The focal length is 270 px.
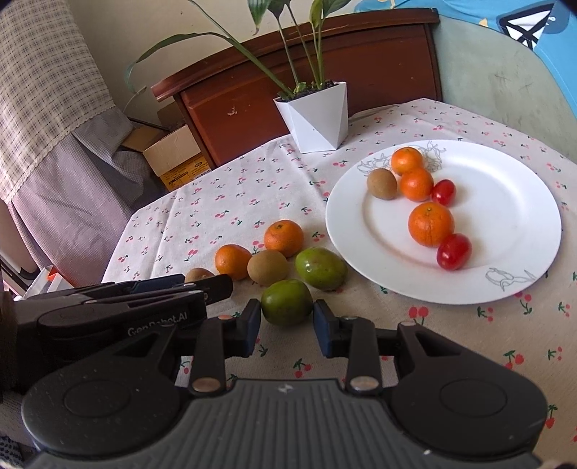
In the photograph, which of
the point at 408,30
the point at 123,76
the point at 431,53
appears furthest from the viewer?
the point at 123,76

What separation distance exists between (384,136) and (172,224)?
308 mm

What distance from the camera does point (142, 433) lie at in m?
0.037

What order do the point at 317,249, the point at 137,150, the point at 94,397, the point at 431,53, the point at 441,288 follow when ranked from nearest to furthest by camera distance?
the point at 94,397 < the point at 441,288 < the point at 317,249 < the point at 431,53 < the point at 137,150

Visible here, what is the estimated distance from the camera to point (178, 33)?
21.49 inches

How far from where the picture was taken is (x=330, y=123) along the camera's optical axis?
1.047 ft

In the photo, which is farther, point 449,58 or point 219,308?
point 449,58

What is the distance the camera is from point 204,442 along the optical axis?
38 mm

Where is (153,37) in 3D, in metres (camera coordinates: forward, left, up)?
(0.536, 0.379, 0.592)

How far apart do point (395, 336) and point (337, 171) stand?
23.8 cm

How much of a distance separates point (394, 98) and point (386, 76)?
44 mm

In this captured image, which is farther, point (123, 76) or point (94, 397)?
point (123, 76)

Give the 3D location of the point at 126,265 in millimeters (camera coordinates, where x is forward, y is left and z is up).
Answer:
(296, 200, -29)

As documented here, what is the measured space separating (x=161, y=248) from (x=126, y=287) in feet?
0.423

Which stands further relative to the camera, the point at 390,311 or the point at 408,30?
the point at 408,30

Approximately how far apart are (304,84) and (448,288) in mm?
296

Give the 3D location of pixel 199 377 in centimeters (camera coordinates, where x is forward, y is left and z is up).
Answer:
(5.8, 2.1, -3.4)

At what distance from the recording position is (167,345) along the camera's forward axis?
7.3cm

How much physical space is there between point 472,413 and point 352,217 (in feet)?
0.597

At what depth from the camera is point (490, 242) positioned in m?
0.148

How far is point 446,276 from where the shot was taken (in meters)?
0.141

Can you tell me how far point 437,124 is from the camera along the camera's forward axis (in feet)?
0.990

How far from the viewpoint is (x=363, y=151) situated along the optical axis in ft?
1.018
